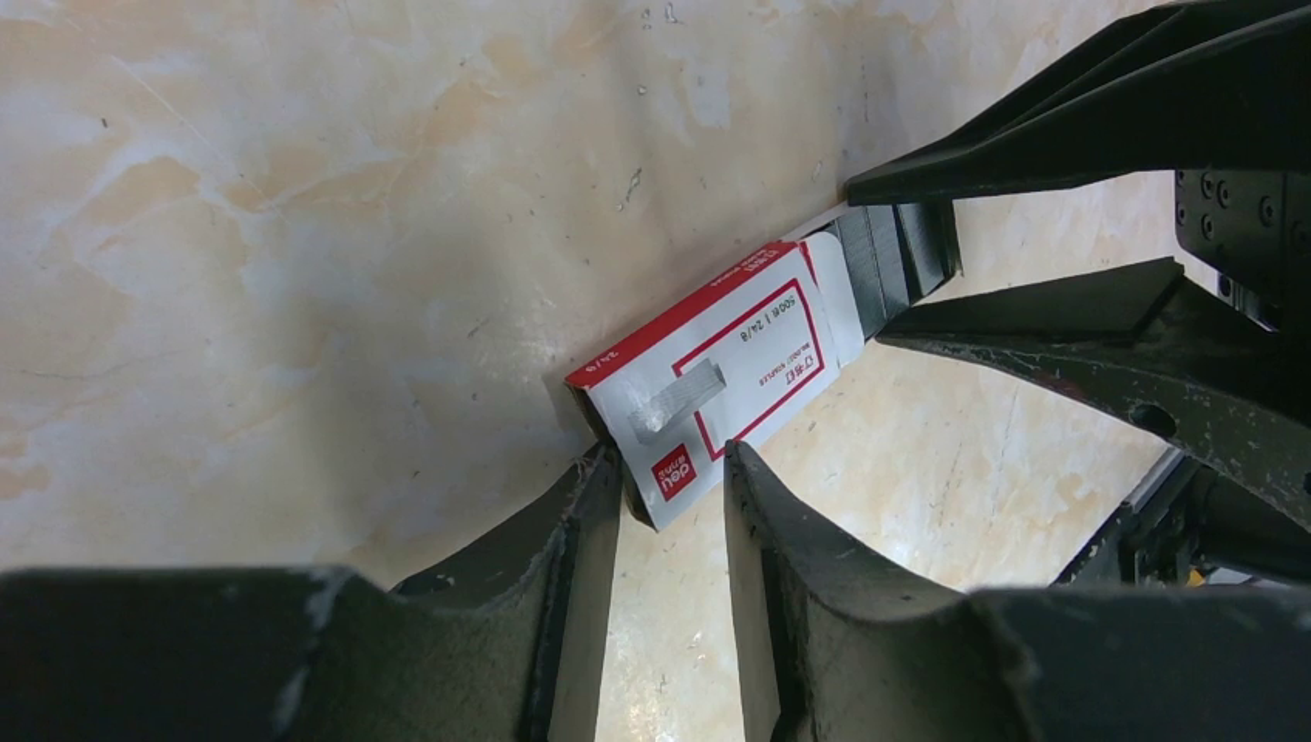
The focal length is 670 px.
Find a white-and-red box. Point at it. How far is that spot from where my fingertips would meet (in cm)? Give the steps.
Where the fingertips would meet: at (666, 458), depth ≈ 14.9 cm
White-and-red box: at (702, 382), depth ≈ 15.2 cm
Forward = object depth − fingertip depth = 15.2 − 14.9 = 0.3 cm
Right of the fingertips ≈ 0.8 cm
Down from the fingertips ≈ -1.7 cm
Total distance = √(forward² + right² + down²) = √(0.3² + 0.8² + (-1.7)²) = 1.9 cm
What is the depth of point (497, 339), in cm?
13.4
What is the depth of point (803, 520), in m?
0.10
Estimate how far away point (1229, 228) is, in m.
0.15
